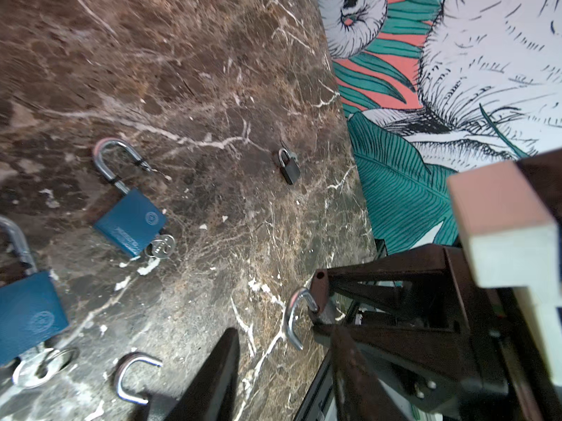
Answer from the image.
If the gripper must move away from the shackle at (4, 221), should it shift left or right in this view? right
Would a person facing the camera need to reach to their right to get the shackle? yes
